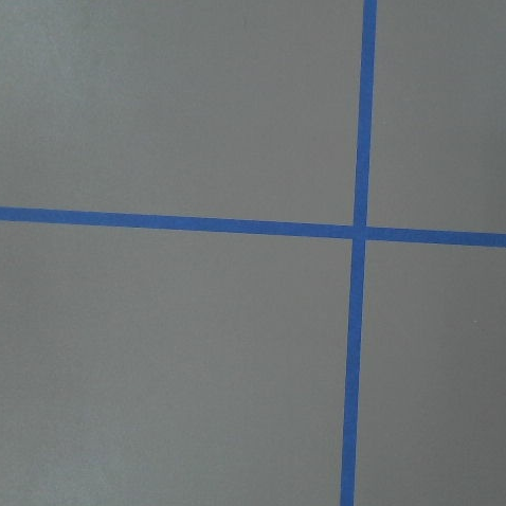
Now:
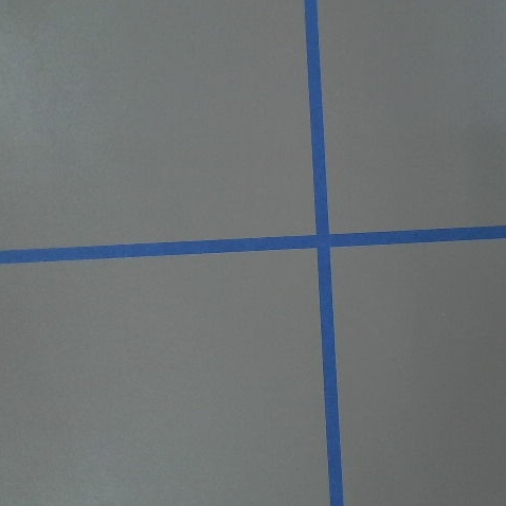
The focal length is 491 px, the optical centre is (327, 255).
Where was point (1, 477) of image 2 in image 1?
[8, 439]
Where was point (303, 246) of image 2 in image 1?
[338, 235]
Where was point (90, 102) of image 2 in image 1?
[134, 65]
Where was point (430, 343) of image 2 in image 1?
[458, 349]
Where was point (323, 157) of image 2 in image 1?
[368, 146]
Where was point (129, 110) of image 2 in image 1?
[174, 78]
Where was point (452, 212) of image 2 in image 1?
[495, 216]
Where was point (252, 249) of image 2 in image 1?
[286, 233]
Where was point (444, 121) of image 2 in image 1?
[496, 122]
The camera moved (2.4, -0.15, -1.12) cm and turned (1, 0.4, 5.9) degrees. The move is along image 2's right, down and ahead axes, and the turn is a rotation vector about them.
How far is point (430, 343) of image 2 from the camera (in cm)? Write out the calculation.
Same point in image 1: (458, 349)
Lens distortion: small
Without the rotation = (458, 349) rotated by (-1, -0.4, -5.9) degrees = (464, 344)
Shift in x = 464 - 430 = 34 px
Pixels from centre = 464 - 327 = 137 px
Depth = (focal length * move right - pixels from centre * move ahead) / shift = (491 * 2.4 - 137 * (-1.12)) / 34 = (1178.4 - (-153.44)) / 34 = 1331.84 / 34 = 39.2 cm
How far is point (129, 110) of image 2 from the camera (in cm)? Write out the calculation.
Same point in image 1: (174, 78)
Lens distortion: small
Without the rotation = (174, 78) rotated by (-1, -0.4, -5.9) degrees = (154, 104)
Shift in x = 154 - 129 = 25 px
Pixels from centre = 154 - 327 = -173 px
Depth = (focal length * move right - pixels from centre * move ahead) / shift = (491 * 2.4 - (-173) * (-1.12)) / 25 = (1178.4 - 193.76) / 25 = 984.64 / 25 = 39.4 cm
